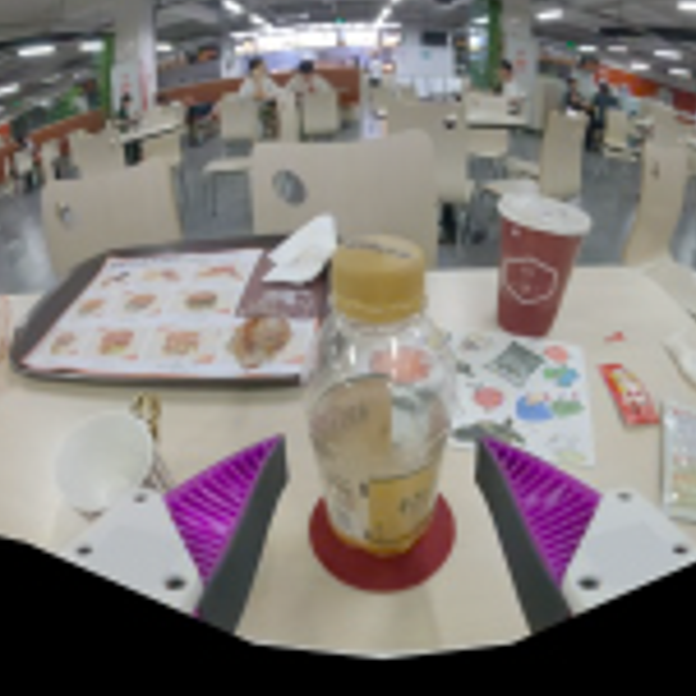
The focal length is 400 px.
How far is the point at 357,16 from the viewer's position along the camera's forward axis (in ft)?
17.776

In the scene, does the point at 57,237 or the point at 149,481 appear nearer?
the point at 149,481

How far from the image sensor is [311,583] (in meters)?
0.210

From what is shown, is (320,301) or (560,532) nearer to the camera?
(560,532)

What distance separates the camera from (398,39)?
564.3 cm

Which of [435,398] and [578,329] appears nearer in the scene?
[435,398]

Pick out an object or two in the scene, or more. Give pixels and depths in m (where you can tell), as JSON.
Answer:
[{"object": "dark red coaster", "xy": [384, 555], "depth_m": 0.216}, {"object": "pale table", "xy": [652, 343], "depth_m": 0.350}, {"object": "red paper cup", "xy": [541, 260], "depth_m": 0.319}, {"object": "clear glass bottle", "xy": [375, 458]}, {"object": "tray", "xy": [154, 315], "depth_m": 0.424}]

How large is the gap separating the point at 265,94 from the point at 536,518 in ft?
14.354

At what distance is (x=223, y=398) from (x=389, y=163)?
541 millimetres

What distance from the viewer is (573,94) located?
183.24 inches

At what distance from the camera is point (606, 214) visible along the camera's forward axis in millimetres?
2817

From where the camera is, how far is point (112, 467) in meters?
0.241

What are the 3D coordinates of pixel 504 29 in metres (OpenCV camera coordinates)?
(2.334, -4.821, 4.372)

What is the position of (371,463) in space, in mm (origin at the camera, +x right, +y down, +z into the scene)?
(8, 43, 145)

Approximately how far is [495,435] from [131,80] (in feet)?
23.676

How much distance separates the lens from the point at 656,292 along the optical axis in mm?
430

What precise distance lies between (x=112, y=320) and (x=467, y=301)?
416 mm

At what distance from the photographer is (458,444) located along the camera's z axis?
0.285m
